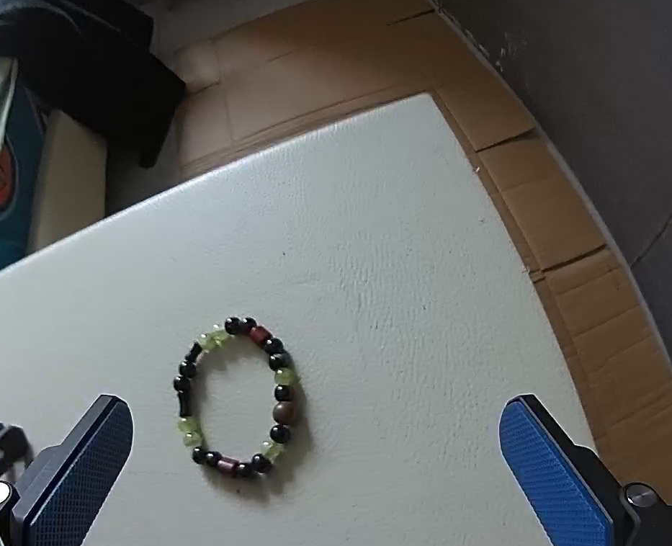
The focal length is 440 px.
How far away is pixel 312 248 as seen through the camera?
20.3 centimetres

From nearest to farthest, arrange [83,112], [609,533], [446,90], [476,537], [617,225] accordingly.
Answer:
1. [609,533]
2. [476,537]
3. [617,225]
4. [83,112]
5. [446,90]

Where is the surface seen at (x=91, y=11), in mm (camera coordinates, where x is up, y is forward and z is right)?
(555, 713, -506)

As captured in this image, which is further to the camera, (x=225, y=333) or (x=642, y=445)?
(x=642, y=445)

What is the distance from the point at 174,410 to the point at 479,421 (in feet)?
0.429

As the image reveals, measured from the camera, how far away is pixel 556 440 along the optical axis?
84 mm

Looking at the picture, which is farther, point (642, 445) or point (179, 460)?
point (642, 445)

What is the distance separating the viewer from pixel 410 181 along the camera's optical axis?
0.673ft

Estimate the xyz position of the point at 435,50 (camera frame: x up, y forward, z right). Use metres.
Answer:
(0.480, 0.862, 0.220)

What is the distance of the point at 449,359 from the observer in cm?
16.9

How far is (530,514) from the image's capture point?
5.36 inches

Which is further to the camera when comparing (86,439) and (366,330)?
(366,330)

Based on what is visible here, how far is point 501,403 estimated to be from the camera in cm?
15.7

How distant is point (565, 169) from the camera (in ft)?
2.247

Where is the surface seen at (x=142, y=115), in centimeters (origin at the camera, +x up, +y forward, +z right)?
(33.9, 84.5, -41.2)

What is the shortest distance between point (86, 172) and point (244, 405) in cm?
68.6

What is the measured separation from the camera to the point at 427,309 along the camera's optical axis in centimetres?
17.9

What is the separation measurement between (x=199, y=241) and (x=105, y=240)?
68 mm

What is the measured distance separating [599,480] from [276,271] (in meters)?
0.161

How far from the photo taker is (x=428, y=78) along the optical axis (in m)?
0.829

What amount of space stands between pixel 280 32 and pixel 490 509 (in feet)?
3.672

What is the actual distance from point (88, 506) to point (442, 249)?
6.37 inches

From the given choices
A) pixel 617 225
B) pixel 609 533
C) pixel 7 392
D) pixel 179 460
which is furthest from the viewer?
pixel 617 225
